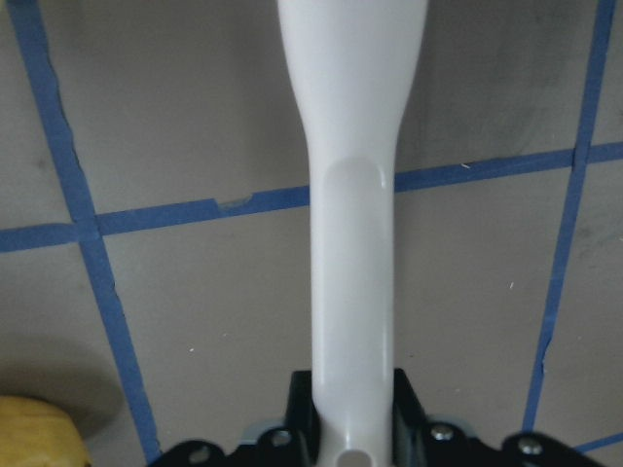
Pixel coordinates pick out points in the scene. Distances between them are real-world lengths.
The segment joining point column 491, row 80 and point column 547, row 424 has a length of 25.5 cm.
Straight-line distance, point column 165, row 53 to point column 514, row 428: 32.1 cm.
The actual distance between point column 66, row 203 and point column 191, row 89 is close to 7.0 cm.
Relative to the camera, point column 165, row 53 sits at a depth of 17.3 cm.
